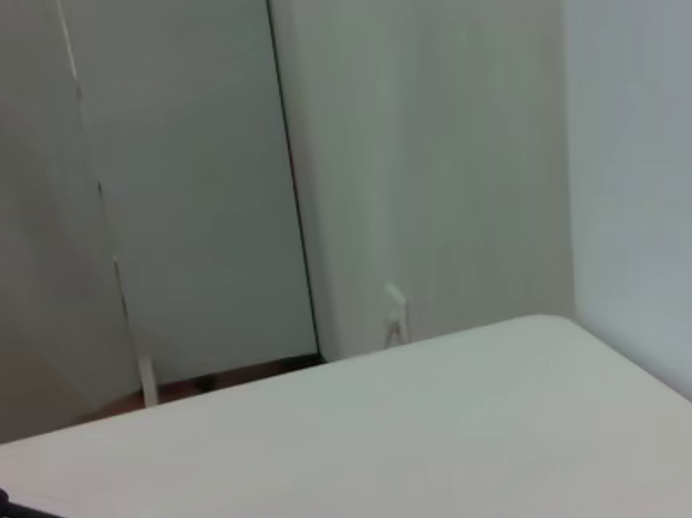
Question: camera to pixel 460,212 distance pls
Answer: 1.16 metres.

Question: Can you estimate how far pixel 401,84 is from pixel 281,309?
Answer: 0.86 metres.

Question: camera to pixel 241,312 distance pls
Answer: 2.03 metres.

Question: Depth check: is pixel 63,234 in front of pixel 658,68 from the camera's point of view?
Answer: No.

Question: Pixel 401,84 and pixel 66,333: which is further from the camera?
Answer: Pixel 66,333.

Question: Report the point-to-point distance between pixel 658,68 and pixel 63,234.
Answer: 1.47 metres.

Question: What is the Euclidean distance between pixel 241,312 and pixel 66,333?
Answer: 0.32 metres.

